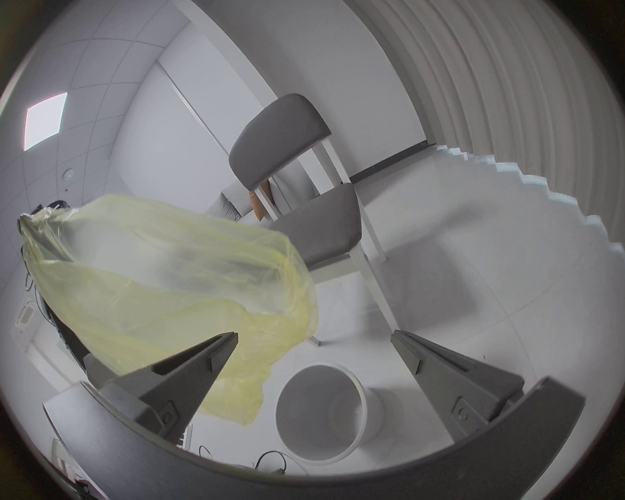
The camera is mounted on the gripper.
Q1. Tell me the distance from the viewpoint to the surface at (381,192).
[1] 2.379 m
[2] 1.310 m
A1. [2] 1.310 m

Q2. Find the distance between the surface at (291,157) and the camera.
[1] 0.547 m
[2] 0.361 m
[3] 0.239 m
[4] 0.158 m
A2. [1] 0.547 m

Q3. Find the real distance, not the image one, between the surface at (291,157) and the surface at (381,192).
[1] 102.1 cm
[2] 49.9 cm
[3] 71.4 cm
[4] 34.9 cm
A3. [1] 102.1 cm

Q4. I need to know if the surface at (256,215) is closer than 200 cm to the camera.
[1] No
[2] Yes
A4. [2] Yes

